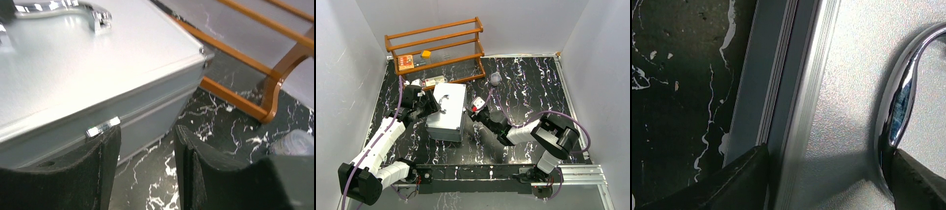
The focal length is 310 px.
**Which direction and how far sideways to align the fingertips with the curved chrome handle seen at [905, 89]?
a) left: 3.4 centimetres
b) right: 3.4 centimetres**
b

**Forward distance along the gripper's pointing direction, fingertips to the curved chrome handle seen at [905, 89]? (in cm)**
1.4 centimetres

